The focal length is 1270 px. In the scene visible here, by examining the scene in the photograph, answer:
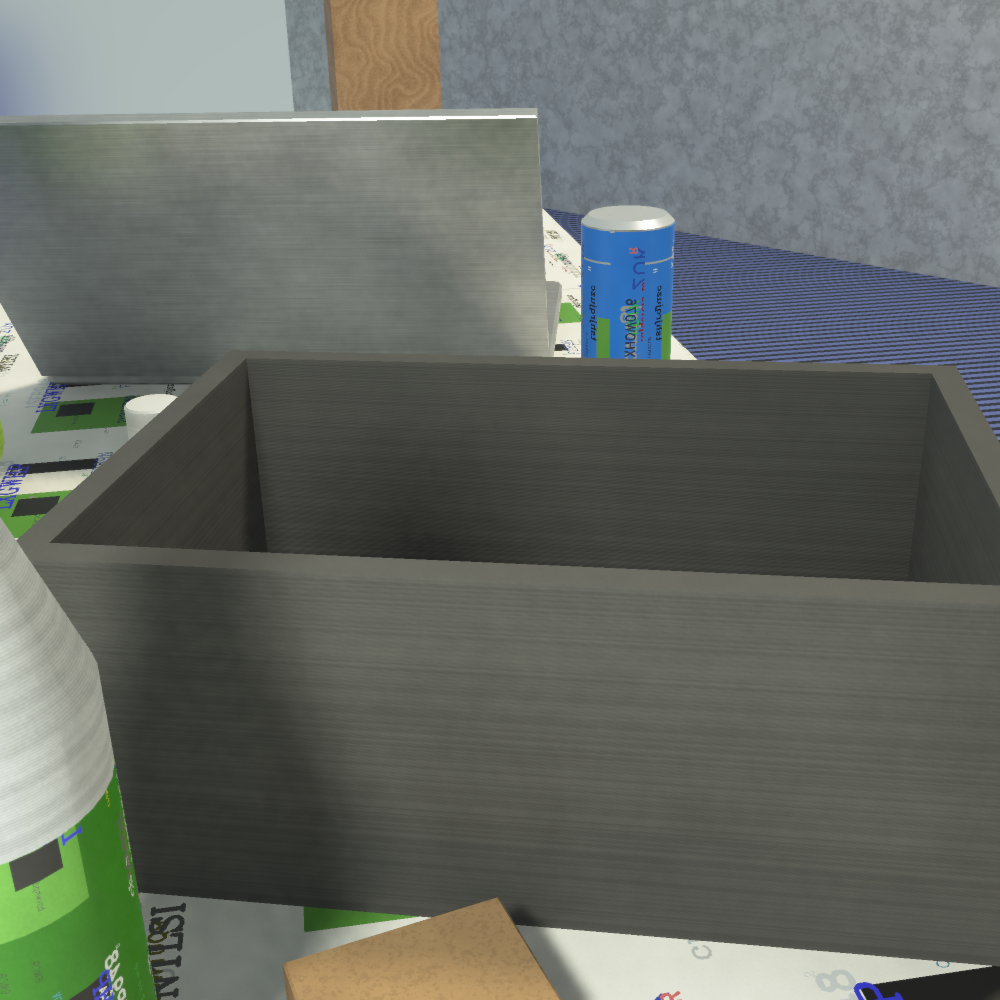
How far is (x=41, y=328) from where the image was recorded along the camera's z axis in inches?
33.26

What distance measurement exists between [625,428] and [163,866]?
0.808ft

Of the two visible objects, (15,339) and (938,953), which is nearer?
(938,953)

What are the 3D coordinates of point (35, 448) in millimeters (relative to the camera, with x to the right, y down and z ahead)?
(-284, -32, 779)

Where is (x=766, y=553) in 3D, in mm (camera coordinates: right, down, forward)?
(113, 23, 538)

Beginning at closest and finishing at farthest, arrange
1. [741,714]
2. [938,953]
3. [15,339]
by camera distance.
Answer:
[741,714], [938,953], [15,339]

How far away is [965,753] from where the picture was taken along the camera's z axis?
0.347 m

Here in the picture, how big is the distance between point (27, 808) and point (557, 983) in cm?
18.2

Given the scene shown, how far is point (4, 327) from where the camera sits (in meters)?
1.028

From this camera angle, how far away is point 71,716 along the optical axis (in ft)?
0.844

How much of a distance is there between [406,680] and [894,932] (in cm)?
16.2

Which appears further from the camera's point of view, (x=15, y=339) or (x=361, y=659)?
(x=15, y=339)

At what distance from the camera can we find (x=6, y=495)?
71.3cm

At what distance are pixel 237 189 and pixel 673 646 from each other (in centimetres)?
48.5

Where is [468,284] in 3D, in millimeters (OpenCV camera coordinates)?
(-19, -133, 787)

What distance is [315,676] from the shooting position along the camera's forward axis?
368 mm

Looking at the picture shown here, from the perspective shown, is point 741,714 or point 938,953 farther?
point 938,953

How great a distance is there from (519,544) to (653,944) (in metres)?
0.207

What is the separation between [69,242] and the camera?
776 mm

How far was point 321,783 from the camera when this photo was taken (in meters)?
0.384

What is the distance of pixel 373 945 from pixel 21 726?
0.149 m

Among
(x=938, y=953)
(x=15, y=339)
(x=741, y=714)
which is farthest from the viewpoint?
(x=15, y=339)

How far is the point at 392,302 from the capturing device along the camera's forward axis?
0.805 meters
